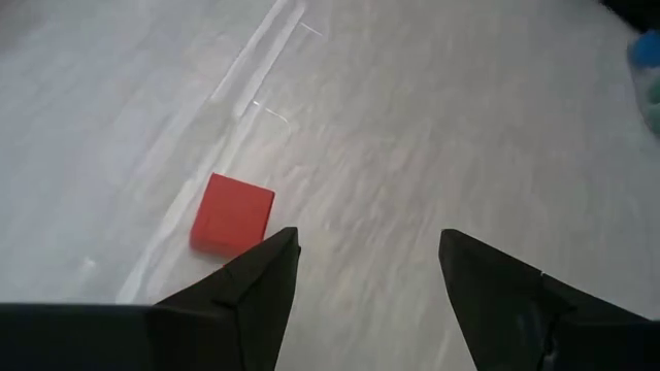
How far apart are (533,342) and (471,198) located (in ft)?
0.634

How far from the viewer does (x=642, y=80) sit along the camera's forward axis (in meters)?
0.396

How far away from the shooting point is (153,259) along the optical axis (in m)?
0.151

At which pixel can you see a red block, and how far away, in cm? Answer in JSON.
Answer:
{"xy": [234, 212], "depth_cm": 14.3}

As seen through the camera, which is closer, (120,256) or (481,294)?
(481,294)

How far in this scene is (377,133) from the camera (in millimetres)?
227

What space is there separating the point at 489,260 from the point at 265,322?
0.055m

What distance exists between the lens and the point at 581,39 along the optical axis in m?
0.396

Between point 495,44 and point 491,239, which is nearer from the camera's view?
point 491,239

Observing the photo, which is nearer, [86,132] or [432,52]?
[86,132]

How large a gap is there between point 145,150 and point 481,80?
268mm

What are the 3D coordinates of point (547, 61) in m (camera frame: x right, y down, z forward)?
(0.226, -0.135, 0.349)

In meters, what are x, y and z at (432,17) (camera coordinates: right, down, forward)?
(0.088, -0.152, 0.292)

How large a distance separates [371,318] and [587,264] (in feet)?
0.684

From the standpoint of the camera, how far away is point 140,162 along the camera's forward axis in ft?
0.532

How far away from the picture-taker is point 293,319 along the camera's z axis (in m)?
0.168

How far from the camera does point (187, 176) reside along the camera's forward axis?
0.168m

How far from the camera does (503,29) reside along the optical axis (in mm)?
334
